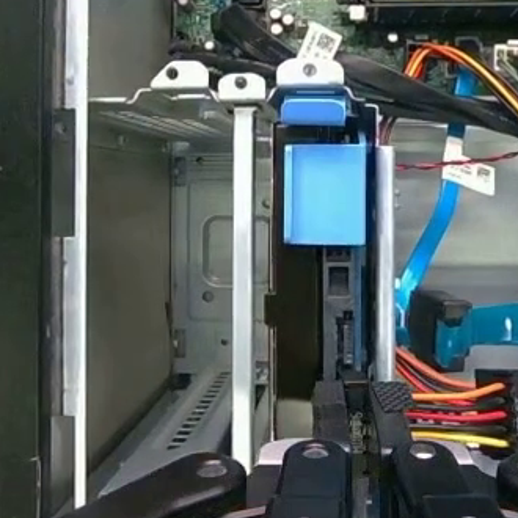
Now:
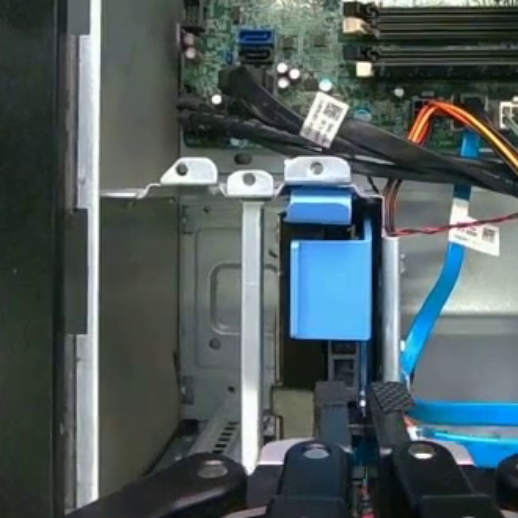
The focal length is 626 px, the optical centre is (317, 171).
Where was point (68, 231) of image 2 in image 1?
[55, 134]
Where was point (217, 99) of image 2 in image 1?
[209, 45]
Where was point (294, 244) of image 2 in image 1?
[287, 147]
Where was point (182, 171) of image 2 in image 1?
[173, 75]
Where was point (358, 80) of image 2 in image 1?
[352, 26]
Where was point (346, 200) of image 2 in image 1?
[340, 101]
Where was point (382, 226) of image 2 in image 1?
[376, 142]
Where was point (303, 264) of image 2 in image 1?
[297, 166]
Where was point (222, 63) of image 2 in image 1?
[214, 10]
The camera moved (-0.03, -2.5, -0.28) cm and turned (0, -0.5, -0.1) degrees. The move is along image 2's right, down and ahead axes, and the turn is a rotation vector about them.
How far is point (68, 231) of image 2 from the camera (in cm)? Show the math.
Same point in image 1: (55, 134)
Lens distortion: small
Corrected for the turn = (55, 134) rotated by (0, 0.5, 0.1) degrees = (61, 134)
Disparity in y = 134 - 231 = -97 px
Pixels from centre = 134 - 171 = -37 px
Depth = (focal length * move down - pixels from centre * move ahead) / disparity = (626 * (-2.5) - (-37) * (-0.28)) / (-97) = (-1565 - 10.36) / (-97) = -1575.36 / (-97) = 16.2 cm
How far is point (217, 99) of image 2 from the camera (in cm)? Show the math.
Same point in image 1: (209, 45)
Lens distortion: small
Corrected for the turn = (209, 45) rotated by (0, 0.5, 0.1) degrees = (215, 45)
Disparity in y = 45 - 99 = -54 px
Pixels from centre = 45 - 171 = -126 px
Depth = (focal length * move down - pixels from centre * move ahead) / disparity = (626 * (-2.5) - (-126) * (-0.28)) / (-54) = (-1565 - 35.28) / (-54) = -1600.28 / (-54) = 29.6 cm
